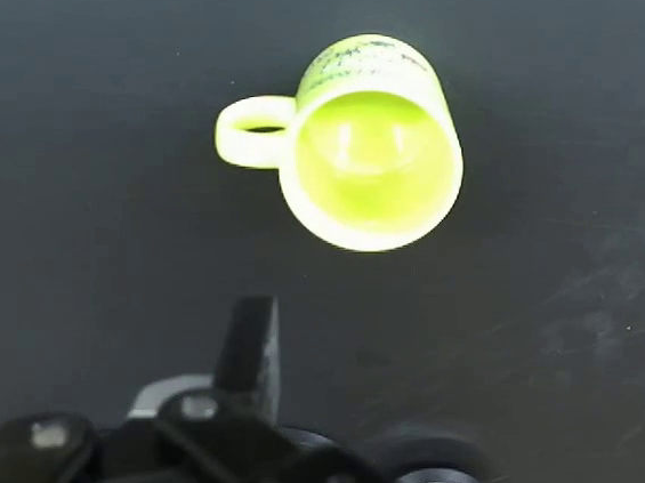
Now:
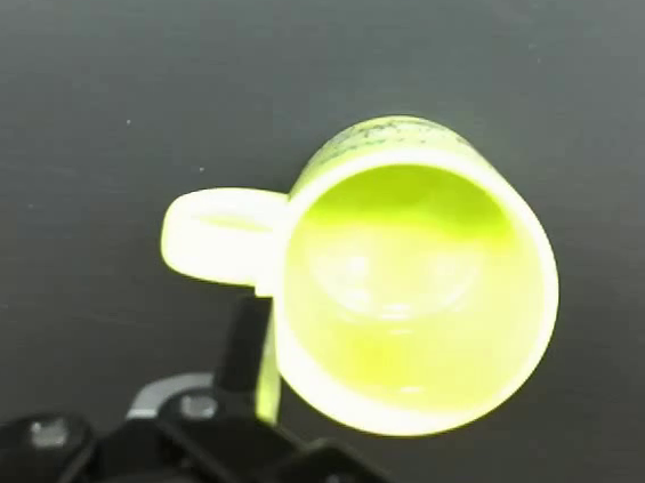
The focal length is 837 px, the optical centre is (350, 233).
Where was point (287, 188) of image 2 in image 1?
[293, 94]
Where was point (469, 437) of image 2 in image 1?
[430, 246]
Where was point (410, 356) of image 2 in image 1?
[379, 199]
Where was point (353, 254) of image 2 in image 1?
[340, 131]
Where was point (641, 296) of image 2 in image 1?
[540, 143]
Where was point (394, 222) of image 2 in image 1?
[366, 107]
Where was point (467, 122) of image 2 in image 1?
[412, 34]
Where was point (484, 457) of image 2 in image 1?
[441, 258]
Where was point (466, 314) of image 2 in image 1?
[416, 168]
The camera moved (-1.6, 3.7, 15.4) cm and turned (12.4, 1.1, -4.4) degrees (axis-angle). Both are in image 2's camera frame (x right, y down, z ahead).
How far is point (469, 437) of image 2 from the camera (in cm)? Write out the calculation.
Same point in image 1: (430, 246)
Lens distortion: small
With the camera's turn undone = (430, 246) rotated by (-12.4, -1.1, 4.4) degrees = (407, 436)
Shift in x = 407 − 469 = -62 px
Pixels from centre = 407 − 350 = 57 px
Depth = (focal length × move right − pixels from centre × move ahead) ÷ shift = (837 × (-1.6) − 57 × 15.4) ÷ (-62) = (-1339.2 − 877.8) ÷ (-62) = -2217 ÷ (-62) = 35.8 cm
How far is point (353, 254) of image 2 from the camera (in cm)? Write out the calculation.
Same point in image 1: (340, 131)
Lens distortion: small
With the camera's turn undone = (340, 131) rotated by (-12.4, -1.1, 4.4) degrees = (325, 312)
Shift in y = 312 − 254 = 58 px
Pixels from centre = 312 − 233 = 79 px
Depth = (focal length × move down − pixels from centre × move ahead) ÷ shift = (837 × 3.7 − 79 × 15.4) ÷ 58 = (3096.9 − 1216.6) ÷ 58 = 1880.3 ÷ 58 = 32.4 cm
